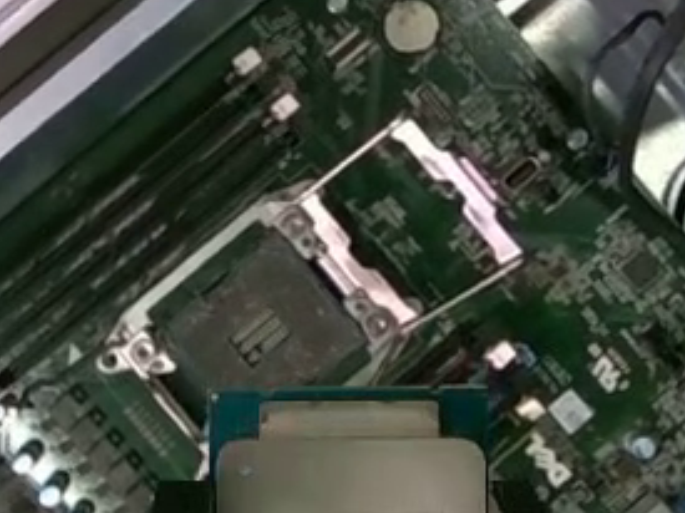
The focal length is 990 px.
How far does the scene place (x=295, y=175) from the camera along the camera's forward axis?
35.7cm

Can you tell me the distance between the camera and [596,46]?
0.376 metres

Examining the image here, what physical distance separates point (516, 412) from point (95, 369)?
0.489 feet

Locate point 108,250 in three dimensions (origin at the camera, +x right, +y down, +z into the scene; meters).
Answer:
(-0.084, -0.002, 0.353)

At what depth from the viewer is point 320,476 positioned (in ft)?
0.519

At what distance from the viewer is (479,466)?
0.161 meters

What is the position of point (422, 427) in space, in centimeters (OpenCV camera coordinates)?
(1.3, 2.7, 16.7)

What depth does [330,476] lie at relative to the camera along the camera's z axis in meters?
0.158

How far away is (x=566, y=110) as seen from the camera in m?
0.362

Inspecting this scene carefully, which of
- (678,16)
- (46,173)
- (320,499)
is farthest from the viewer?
(46,173)

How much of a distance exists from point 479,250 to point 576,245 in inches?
1.42

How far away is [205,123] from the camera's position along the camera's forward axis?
35.1 cm

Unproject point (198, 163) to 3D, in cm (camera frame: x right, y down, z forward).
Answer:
(-5.2, -3.4, 35.2)

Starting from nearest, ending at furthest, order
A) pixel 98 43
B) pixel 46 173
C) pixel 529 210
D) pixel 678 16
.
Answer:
pixel 98 43 < pixel 678 16 < pixel 46 173 < pixel 529 210

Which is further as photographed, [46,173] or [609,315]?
[609,315]

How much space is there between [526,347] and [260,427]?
223mm

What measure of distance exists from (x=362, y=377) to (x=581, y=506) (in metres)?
0.094

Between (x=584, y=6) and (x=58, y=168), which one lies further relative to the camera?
(x=584, y=6)

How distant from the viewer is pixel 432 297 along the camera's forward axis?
1.200 ft

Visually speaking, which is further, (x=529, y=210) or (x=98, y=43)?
(x=529, y=210)

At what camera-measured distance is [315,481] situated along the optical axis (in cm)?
15.8

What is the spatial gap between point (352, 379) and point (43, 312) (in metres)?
0.113

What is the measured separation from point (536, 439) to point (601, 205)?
0.290 feet
